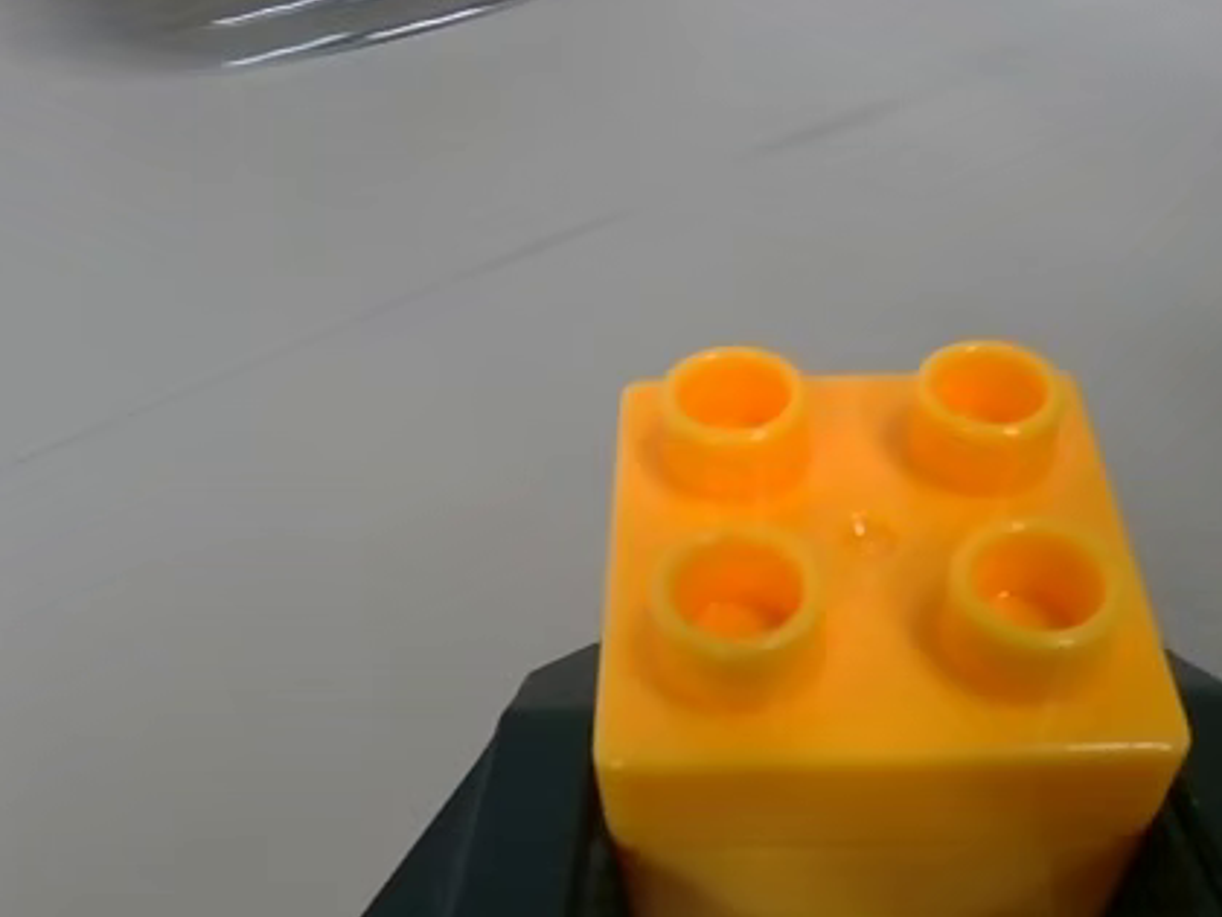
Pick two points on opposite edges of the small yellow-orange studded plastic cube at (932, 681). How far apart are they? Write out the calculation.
Physical size ~ 3.3 cm
Edge pixels: (602, 690), (1172, 676)
Apparent size = sqrt((1172 - 602)**2 + (690 - 676)**2) = 570 px
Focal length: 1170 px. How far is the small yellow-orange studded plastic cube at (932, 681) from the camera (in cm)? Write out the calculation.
Distance from the camera = focal length * physical size / apparent size = 1170 * 3.3 / 570 = 6.8 cm
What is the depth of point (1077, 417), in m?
0.082
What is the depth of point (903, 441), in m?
0.080
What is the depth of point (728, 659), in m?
0.064
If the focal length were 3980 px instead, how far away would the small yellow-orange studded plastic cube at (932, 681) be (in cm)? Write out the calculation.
Distance from the camera = focal length * physical size / apparent size = 3980 * 3.3 / 570 = 23.0 cm
